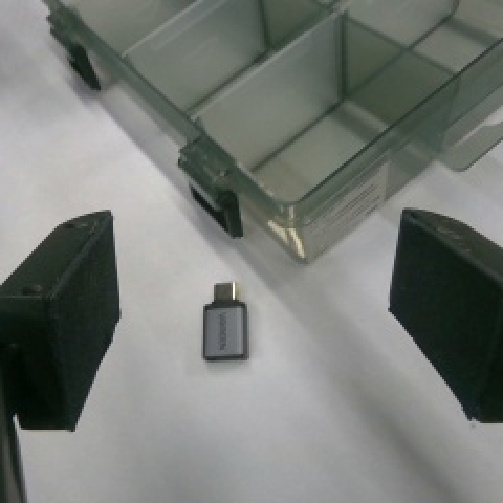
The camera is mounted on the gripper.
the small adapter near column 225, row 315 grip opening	14 millimetres.
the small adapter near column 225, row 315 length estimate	26 millimetres.
